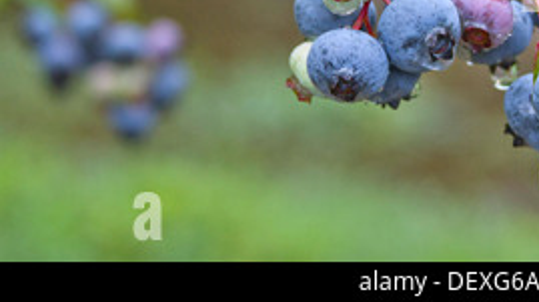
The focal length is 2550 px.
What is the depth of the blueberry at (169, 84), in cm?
111.1
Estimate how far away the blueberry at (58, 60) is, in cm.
101.6
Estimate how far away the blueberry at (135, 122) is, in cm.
109.6
